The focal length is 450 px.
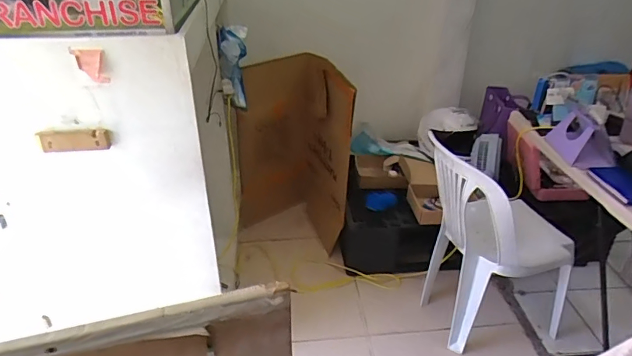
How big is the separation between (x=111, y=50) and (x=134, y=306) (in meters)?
0.81

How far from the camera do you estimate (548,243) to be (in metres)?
1.50

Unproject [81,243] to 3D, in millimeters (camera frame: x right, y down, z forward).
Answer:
(-669, 187, 1293)

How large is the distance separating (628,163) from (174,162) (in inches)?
48.81

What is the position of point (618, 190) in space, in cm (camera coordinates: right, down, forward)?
(81.2, 3.4, 121.6)

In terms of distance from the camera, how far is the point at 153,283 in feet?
4.57

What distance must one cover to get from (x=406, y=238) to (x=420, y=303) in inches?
10.82

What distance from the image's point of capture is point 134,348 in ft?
1.97

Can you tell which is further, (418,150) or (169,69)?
(418,150)

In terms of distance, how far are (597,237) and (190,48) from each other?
1682mm

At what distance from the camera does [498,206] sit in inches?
51.90

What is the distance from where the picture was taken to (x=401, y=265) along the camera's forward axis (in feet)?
6.90

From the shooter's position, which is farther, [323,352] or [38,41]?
[323,352]

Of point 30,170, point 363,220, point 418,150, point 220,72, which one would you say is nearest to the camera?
point 30,170

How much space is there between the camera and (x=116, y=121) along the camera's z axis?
3.598ft

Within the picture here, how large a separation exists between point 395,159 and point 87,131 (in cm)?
143.8

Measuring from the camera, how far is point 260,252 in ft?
6.78

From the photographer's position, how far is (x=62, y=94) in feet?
3.49

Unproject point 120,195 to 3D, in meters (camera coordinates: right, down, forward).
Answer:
(-0.517, 0.047, 1.201)

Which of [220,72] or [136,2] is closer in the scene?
[136,2]

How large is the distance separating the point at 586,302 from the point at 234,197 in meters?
1.50

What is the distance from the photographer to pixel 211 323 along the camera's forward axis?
2.008 feet

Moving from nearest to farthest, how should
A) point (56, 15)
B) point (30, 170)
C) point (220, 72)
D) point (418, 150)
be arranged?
point (56, 15)
point (30, 170)
point (220, 72)
point (418, 150)
